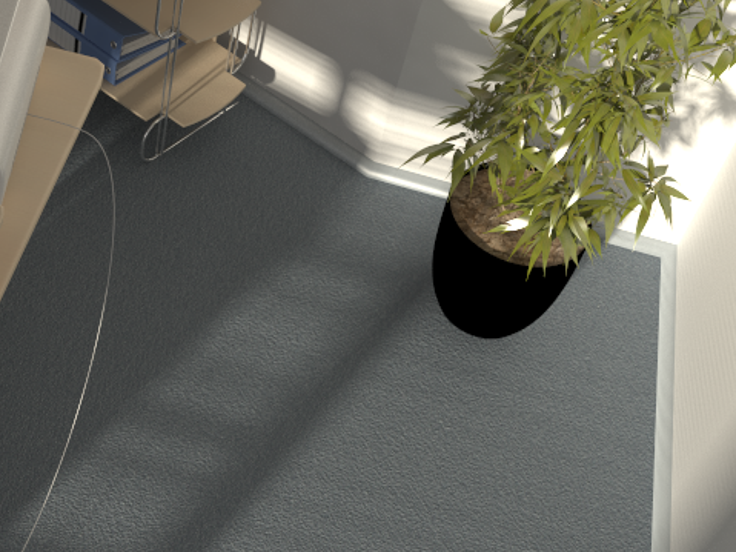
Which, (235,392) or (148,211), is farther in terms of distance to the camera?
(148,211)

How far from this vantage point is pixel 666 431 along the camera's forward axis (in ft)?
10.2

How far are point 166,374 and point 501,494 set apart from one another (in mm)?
766

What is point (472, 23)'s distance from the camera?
317 cm

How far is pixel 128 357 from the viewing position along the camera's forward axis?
9.63ft

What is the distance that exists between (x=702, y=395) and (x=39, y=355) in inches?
56.2

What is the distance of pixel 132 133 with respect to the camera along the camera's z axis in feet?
11.2

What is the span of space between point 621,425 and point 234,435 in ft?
2.94

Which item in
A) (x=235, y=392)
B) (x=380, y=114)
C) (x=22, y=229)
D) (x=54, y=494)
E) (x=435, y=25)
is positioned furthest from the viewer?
(x=380, y=114)

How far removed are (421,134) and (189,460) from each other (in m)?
1.08

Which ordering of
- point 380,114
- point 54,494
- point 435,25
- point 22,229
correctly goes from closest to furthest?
point 22,229 < point 54,494 < point 435,25 < point 380,114

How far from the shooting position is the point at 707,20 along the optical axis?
2529 mm

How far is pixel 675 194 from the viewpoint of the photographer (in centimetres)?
275

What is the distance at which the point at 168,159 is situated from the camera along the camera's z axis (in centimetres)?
338

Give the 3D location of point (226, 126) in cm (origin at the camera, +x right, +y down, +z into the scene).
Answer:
(-36, -38, 351)

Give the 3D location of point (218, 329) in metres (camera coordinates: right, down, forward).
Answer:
(-0.33, 0.12, 3.04)

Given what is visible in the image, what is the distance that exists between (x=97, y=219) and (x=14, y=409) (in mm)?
591

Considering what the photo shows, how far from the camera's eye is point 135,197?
3.27m

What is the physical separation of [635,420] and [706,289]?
1.11ft

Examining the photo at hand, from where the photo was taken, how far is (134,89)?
3.32 meters

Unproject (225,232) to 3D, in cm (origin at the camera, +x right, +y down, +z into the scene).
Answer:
(-34, -10, 325)

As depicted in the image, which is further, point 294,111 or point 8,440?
point 294,111
